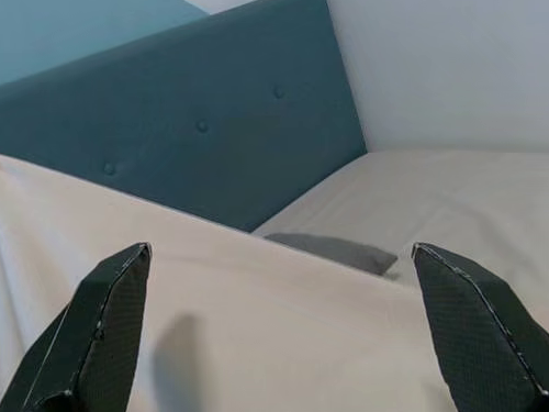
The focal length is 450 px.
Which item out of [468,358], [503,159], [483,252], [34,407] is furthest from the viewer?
[503,159]

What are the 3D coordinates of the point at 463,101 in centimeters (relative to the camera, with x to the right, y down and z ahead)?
(38.3, -21.2, 92.3)

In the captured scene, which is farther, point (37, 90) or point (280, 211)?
point (280, 211)

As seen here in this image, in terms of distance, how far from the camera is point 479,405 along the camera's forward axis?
85mm

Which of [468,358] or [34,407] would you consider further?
[468,358]

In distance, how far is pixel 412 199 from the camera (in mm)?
887

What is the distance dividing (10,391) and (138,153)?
82.2 cm

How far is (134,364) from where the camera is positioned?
8.9 cm

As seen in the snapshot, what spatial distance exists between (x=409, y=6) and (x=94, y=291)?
3.201 ft

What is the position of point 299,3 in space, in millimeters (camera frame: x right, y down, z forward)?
(55, -461, 1008)

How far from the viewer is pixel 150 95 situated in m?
0.849

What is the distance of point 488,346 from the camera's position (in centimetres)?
8.1

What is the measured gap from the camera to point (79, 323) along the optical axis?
7.5cm

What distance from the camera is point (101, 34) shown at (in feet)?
2.749

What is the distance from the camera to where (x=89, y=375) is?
0.069m

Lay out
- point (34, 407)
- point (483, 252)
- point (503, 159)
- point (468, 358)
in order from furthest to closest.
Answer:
1. point (503, 159)
2. point (483, 252)
3. point (468, 358)
4. point (34, 407)

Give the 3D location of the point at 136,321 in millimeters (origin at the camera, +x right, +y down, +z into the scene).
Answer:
(-29, 24, 92)

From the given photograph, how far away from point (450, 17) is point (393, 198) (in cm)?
36.4

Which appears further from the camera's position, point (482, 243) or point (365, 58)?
point (365, 58)

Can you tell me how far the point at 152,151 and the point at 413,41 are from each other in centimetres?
58.4

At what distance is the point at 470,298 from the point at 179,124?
0.846 metres

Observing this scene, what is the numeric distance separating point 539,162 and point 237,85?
1.996 ft

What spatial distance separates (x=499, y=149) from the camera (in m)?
0.923
